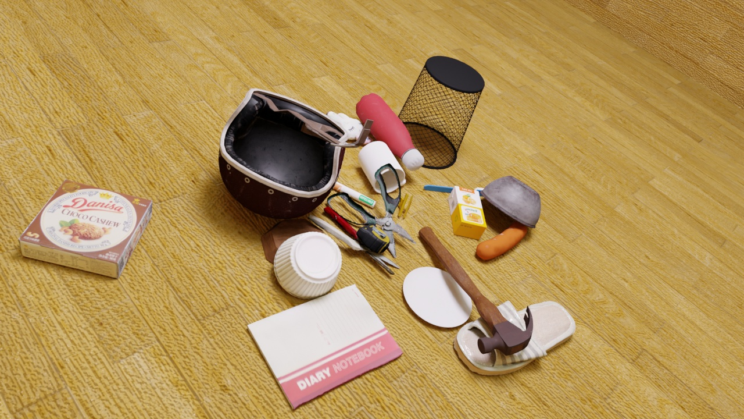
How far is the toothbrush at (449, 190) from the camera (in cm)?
123.7
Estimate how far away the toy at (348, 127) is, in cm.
126.9
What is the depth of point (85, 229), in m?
0.829
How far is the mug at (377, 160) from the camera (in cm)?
117.5
